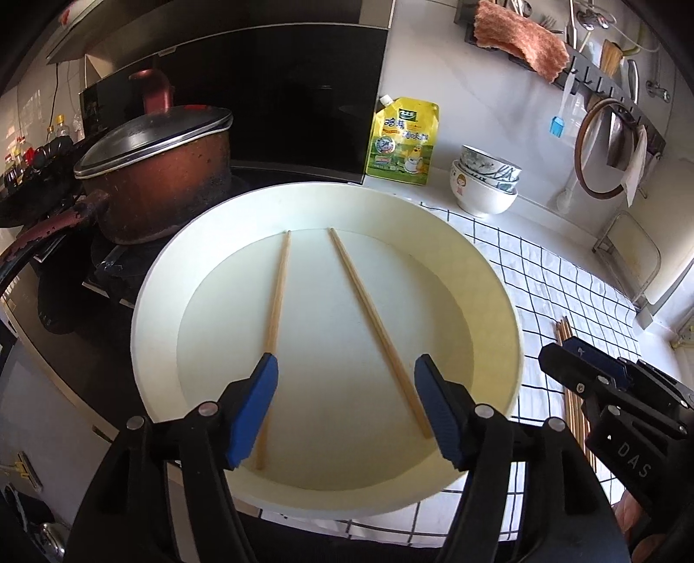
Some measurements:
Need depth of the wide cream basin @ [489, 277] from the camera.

8.3 inches

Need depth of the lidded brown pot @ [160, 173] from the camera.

6.6 inches

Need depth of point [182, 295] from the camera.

8.0 inches

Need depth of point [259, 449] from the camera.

5.6 inches

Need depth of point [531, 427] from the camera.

2.5 inches

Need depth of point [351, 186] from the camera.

10.6 inches

